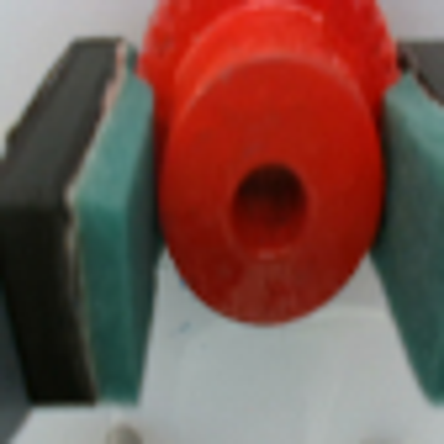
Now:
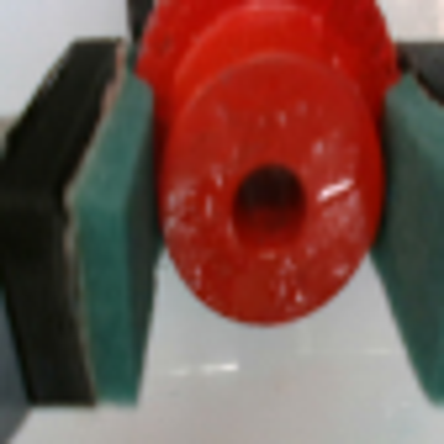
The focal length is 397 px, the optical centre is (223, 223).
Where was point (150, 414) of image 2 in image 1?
out of view
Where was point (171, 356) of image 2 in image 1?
out of view
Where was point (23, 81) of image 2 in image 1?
out of view
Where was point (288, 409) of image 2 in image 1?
out of view
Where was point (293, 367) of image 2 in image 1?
out of view
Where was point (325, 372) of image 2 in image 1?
out of view
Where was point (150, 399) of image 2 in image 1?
out of view
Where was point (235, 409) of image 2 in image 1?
out of view
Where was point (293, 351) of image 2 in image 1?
out of view
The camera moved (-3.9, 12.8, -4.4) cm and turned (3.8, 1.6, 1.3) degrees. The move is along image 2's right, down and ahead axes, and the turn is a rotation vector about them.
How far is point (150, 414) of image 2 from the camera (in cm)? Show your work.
Same point in image 1: out of view, so can't triangulate
Depth by eye ≈ 41.3 cm
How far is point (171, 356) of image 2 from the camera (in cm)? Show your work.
Same point in image 1: out of view, so can't triangulate
Depth by eye ≈ 39.4 cm
